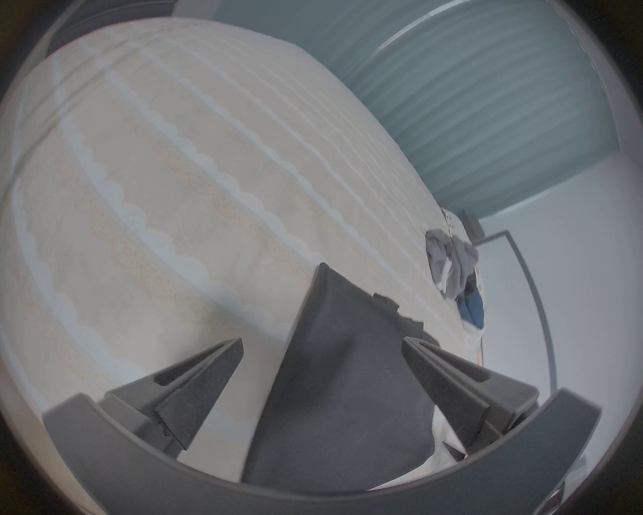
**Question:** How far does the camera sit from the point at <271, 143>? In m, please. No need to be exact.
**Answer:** 0.19 metres from the camera.

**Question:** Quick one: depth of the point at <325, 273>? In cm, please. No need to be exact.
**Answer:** 17 centimetres from the camera.

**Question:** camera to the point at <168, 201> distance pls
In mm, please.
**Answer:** Somewhere near 101 millimetres.

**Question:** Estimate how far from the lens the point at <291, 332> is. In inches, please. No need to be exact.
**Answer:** Looks like 5 inches.

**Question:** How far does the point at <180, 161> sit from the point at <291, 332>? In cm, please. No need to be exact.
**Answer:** 17 centimetres

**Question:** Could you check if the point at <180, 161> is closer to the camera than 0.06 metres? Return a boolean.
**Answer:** false

